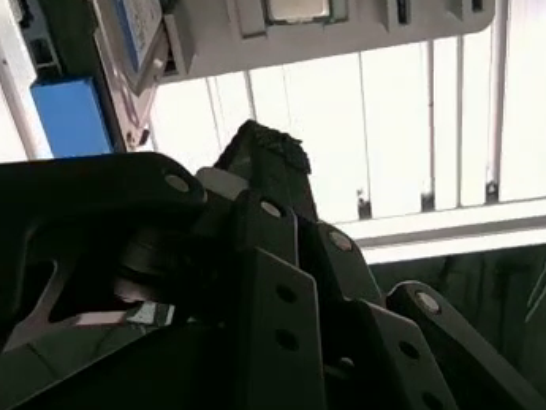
Quick check: how far is the spot at pixel x=62, y=68 from the spot at pixel x=443, y=116? Answer: Taking depth into account, the spot at pixel x=62, y=68 and the spot at pixel x=443, y=116 are 24.9cm apart.
Estimate depth: the spot at pixel x=377, y=228. Answer: The camera sees the spot at pixel x=377, y=228 at a depth of 41.7cm.
What distance separates the spot at pixel x=257, y=339 from the spot at pixel x=179, y=13? Answer: Going straight from the spot at pixel x=257, y=339 to the spot at pixel x=179, y=13 covers 26.5cm.
Which of the spot at pixel x=62, y=68 or the spot at pixel x=146, y=100 is the shorter distance from the camera? Answer: Comparing the spot at pixel x=62, y=68 with the spot at pixel x=146, y=100, the nearer to the camera is the spot at pixel x=62, y=68.
